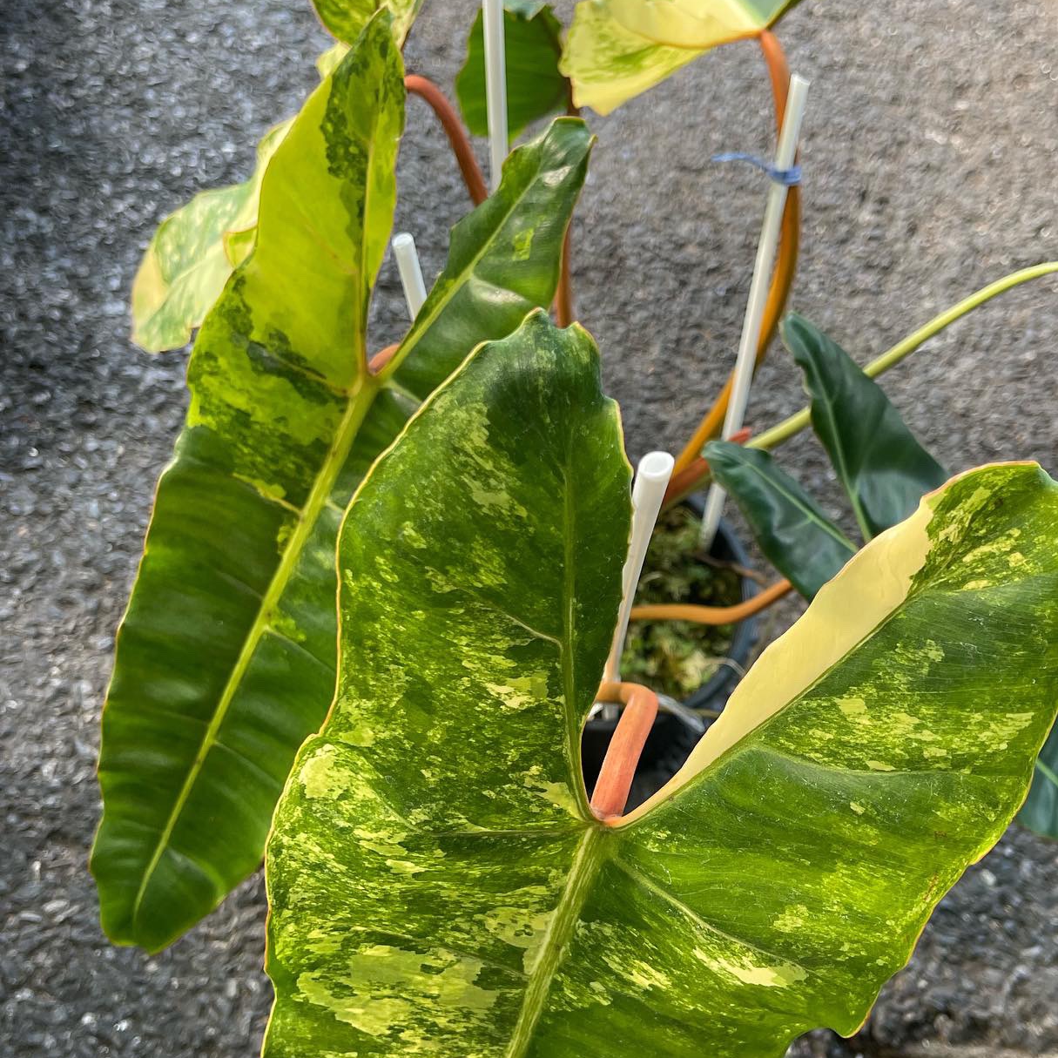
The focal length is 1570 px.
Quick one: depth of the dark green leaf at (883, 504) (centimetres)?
About 82.5 centimetres from the camera.
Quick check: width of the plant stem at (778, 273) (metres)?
0.011 metres, roughly.
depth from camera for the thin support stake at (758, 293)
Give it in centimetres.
About 85.9 centimetres.
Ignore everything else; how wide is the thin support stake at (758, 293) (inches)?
Probably around 0.4 inches.
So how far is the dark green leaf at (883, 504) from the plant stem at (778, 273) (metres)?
Roughly 0.158 metres in a straight line.
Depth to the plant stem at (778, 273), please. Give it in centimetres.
Roughly 88.9 centimetres from the viewpoint.
